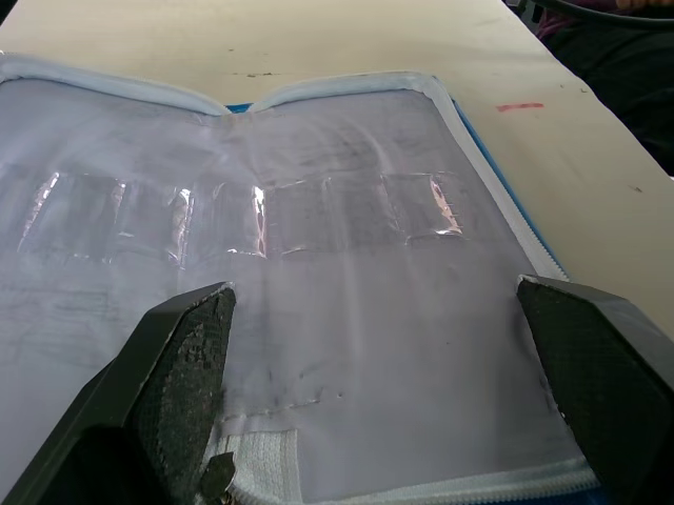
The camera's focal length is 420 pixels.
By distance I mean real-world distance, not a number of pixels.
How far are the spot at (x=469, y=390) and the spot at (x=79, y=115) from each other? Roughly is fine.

About 16 centimetres.

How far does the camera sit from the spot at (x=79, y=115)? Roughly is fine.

About 15 centimetres.

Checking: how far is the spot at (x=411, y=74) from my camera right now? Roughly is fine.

About 17 centimetres.

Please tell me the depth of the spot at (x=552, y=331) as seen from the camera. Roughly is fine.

About 8 centimetres.

